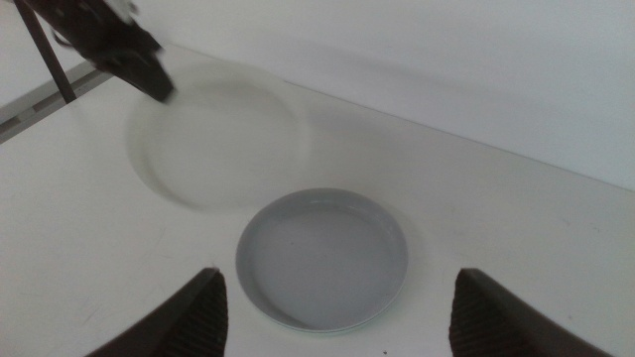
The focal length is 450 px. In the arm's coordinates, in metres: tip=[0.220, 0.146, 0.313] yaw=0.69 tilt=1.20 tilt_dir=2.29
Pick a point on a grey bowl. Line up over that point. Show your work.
Grey bowl: pixel (322, 259)
Where the gripper would land: below the picture
Offset right in the picture ≈ -0.021 m
Offset up in the picture ≈ 0.253 m
Picture right, in the arm's axes = (cos(yaw), sin(yaw)) = (cos(0.69), sin(0.69)) = (0.771, 0.637)
Picture up, in the arm's axes = (-sin(yaw), cos(yaw)) = (-0.637, 0.771)
Move = offset right * picture right + offset up * picture up = -0.021 * (0.771, 0.637) + 0.253 * (-0.637, 0.771) = (-0.177, 0.182) m
New position = tip + move = (0.220, 0.146) + (-0.177, 0.182) = (0.043, 0.328) m
Length of the move = sqrt((-0.177)^2 + 0.182^2) = 0.254 m
Already lined up (within 0.02 m)? 0.254 >= 0.02, so no
